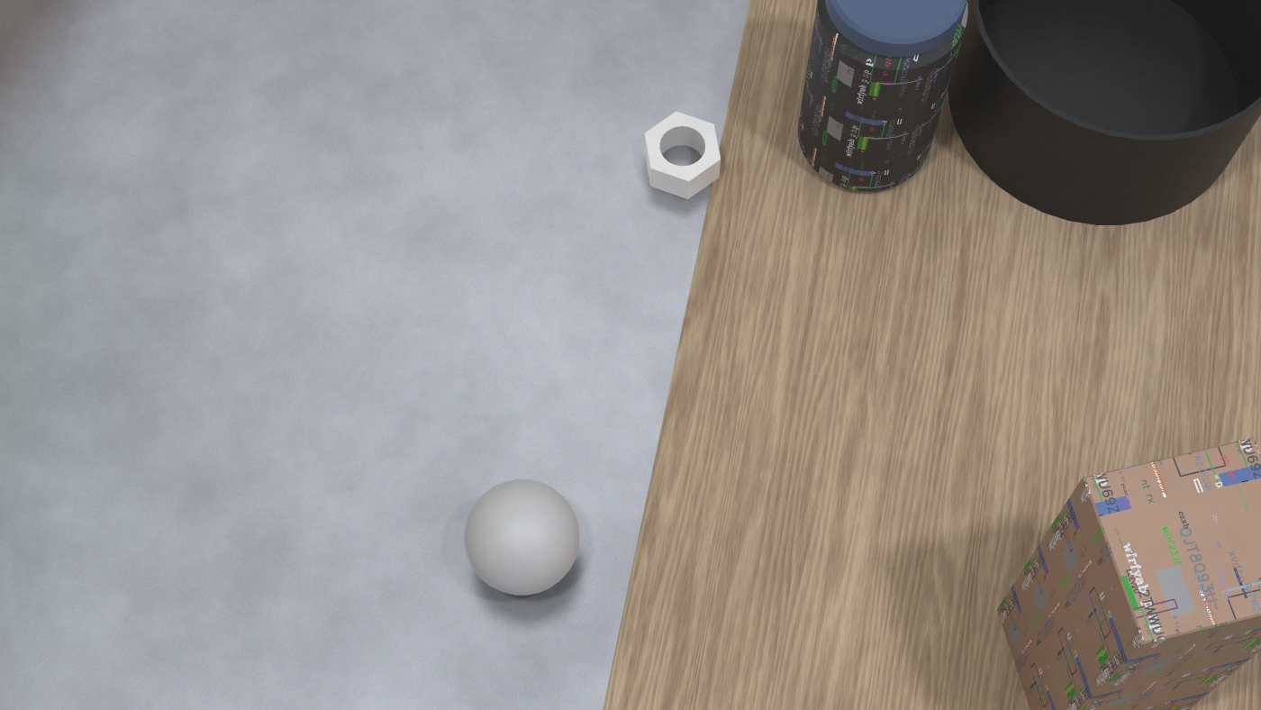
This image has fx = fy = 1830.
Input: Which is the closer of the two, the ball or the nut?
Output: ball
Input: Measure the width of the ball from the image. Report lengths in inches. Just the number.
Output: 2
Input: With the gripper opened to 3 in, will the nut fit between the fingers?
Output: Yep
